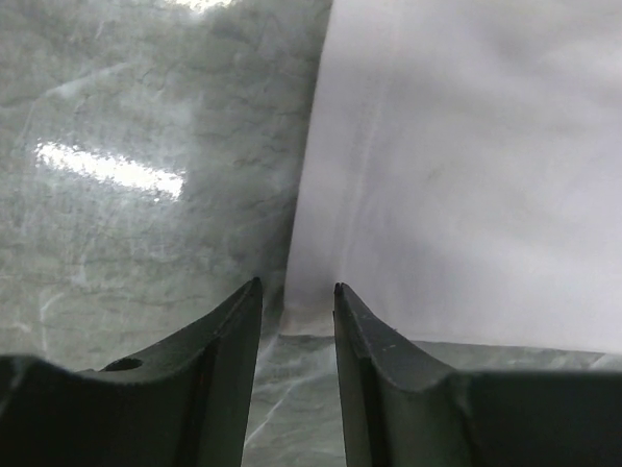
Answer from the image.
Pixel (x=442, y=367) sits 8 cm from the camera.
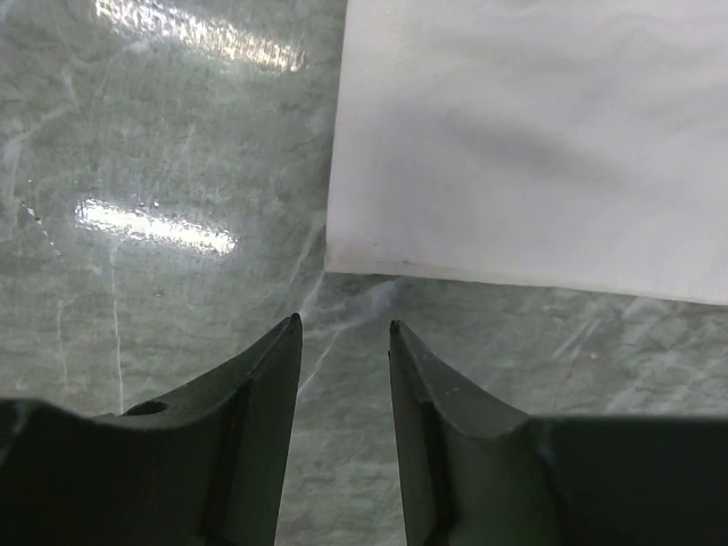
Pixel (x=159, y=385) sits 20 cm from the camera.
